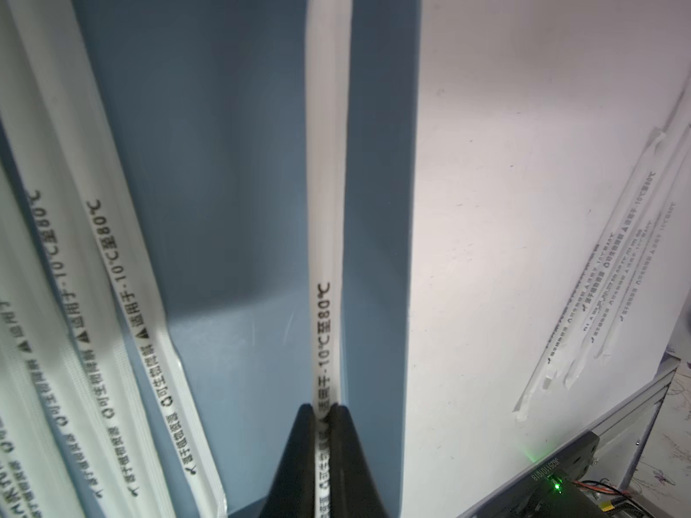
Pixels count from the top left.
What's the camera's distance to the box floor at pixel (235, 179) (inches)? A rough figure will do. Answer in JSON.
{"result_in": 4}
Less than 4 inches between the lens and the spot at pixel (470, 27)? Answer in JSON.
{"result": false}
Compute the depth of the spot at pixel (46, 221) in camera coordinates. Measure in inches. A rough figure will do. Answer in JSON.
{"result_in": 3}
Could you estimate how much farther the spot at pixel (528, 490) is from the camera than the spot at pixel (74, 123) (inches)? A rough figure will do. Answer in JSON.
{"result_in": 10}
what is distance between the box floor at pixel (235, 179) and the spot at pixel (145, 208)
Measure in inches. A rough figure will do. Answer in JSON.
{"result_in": 1}
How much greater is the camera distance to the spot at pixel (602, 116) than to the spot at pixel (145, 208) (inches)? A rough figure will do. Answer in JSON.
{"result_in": 4}
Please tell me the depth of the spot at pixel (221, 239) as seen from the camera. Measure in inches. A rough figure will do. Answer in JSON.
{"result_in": 4}
